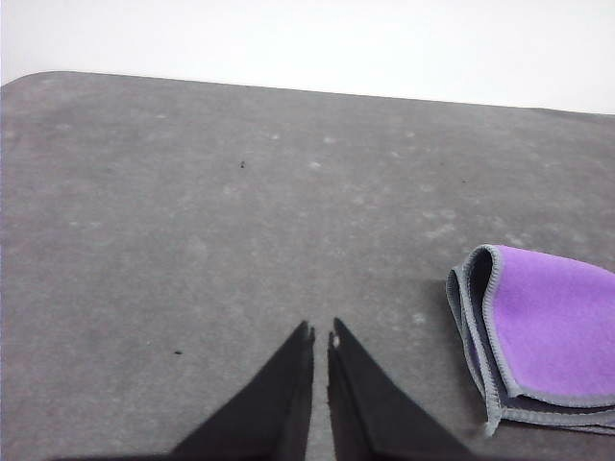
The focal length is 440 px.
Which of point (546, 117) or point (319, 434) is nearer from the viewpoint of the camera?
point (319, 434)

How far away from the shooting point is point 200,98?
2.067 ft

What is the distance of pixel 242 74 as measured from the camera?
0.691m

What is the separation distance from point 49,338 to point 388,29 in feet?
1.971

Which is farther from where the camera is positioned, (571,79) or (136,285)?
(571,79)

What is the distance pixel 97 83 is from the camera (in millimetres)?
645

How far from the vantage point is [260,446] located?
0.228 ft

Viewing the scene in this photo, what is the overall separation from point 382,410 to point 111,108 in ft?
1.941

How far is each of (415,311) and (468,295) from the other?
39 mm

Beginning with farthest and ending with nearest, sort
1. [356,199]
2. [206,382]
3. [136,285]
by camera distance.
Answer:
[356,199] → [136,285] → [206,382]

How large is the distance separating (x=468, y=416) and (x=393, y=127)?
0.441m

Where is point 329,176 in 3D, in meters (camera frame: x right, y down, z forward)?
(0.010, -0.057, 0.462)

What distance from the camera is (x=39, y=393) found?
22.5 cm

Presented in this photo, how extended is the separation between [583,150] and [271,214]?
1.494 feet

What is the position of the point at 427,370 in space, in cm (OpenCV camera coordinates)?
(6.3, 8.3, 25.9)

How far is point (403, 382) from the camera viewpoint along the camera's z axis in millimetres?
250

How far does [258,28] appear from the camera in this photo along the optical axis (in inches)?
25.68

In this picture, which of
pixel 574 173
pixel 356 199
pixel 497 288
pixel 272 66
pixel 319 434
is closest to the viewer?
pixel 319 434

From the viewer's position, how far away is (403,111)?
66.1cm

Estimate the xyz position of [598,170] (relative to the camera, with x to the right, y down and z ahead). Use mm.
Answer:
(339, -72, 535)

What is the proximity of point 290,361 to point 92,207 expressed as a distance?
1.090ft

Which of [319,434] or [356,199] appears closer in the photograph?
[319,434]

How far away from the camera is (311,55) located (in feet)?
2.217
